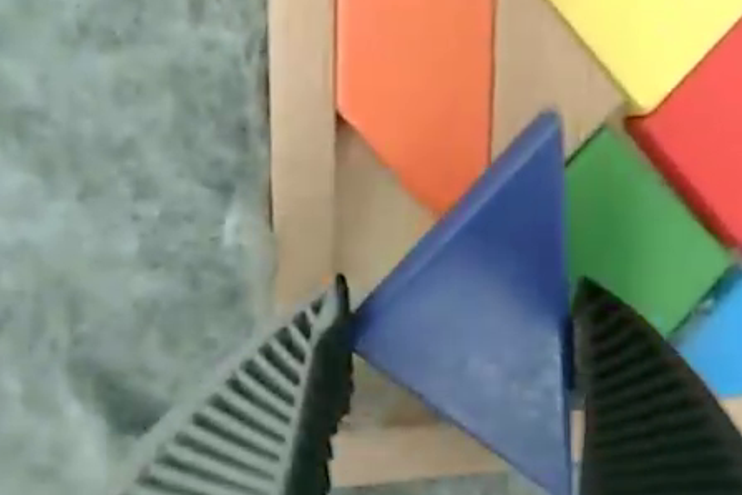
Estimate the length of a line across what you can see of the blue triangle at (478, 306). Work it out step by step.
Real size ≈ 3.3 cm
Opposite edges: (359, 308), (568, 306)
Size in pixels = √((568 - 359)² + (308 - 306)²) = 209 px
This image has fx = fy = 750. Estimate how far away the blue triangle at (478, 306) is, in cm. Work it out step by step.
Distance = focal length · real size / size in pixels = 750 · 3.3 / 209 = 11.8 cm
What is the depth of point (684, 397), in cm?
9.8
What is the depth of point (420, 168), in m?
0.123
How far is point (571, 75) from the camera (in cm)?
12.7
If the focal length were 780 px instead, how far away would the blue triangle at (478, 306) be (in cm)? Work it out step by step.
Distance = focal length · real size / size in pixels = 780 · 3.3 / 209 = 12.3 cm
